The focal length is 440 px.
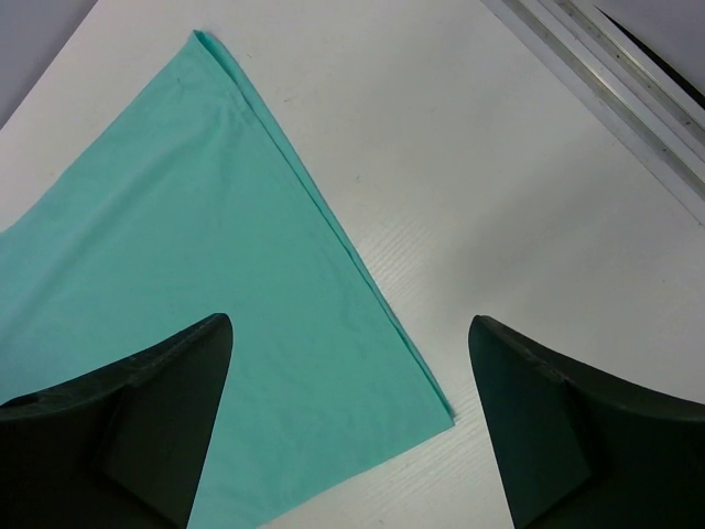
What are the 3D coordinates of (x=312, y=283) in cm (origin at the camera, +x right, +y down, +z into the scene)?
(-3.6, 2.0, 40.9)

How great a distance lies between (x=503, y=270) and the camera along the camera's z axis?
0.36m

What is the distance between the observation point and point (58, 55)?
47.6cm

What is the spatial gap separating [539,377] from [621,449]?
0.03m

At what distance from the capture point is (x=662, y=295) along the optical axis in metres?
0.33

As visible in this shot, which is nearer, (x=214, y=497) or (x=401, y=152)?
(x=401, y=152)

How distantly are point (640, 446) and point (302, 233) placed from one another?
36.4 cm

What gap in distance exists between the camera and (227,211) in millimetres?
429

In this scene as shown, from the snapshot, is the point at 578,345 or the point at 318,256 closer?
the point at 578,345

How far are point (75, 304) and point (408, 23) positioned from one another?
0.46m

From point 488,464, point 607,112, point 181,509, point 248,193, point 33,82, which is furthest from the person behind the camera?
point 33,82

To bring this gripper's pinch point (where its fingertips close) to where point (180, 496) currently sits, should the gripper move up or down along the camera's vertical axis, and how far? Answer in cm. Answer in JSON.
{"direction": "down", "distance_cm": 3.9}

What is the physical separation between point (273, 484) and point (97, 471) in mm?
405

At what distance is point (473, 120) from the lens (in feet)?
1.20

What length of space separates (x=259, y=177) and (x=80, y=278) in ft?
0.81

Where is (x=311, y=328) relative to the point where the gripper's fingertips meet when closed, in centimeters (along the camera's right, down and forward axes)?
(-3.4, 4.4, 26.1)

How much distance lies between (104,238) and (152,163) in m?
0.10

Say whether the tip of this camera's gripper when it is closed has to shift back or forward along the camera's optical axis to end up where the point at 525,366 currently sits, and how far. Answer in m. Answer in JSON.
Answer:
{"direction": "back", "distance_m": 0.052}

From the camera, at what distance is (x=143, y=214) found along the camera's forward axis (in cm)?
45.6

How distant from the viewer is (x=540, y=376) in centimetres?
9.0

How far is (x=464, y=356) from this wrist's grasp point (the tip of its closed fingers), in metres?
0.26

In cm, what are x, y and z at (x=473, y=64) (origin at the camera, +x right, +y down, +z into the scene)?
(10.3, -16.7, 36.2)

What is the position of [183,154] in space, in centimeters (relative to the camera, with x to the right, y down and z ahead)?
(-17.0, -11.0, 44.0)

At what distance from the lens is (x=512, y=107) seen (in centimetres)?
35.6

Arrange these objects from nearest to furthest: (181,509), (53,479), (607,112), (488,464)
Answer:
1. (53,479)
2. (181,509)
3. (607,112)
4. (488,464)

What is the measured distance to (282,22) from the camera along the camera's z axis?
0.41m
